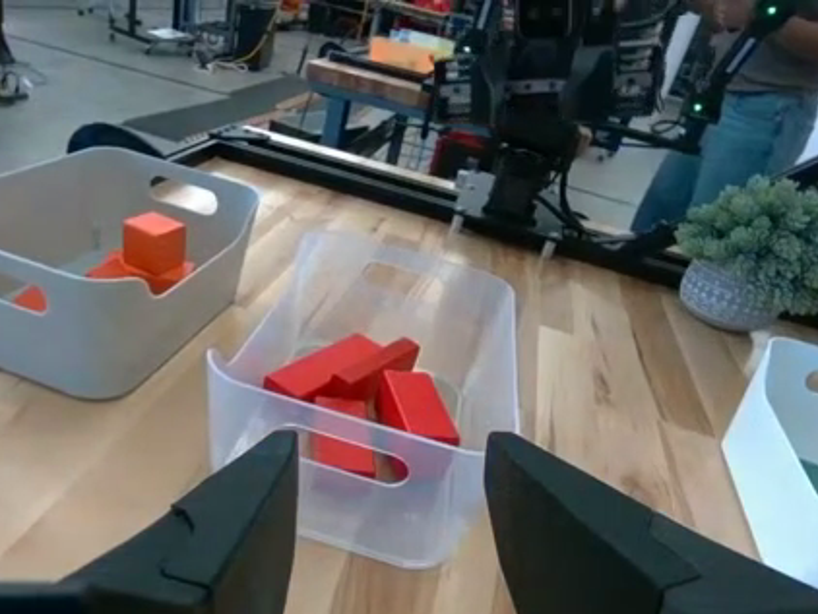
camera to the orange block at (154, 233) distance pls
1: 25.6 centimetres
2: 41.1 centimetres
2
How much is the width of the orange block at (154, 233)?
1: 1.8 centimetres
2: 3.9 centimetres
2
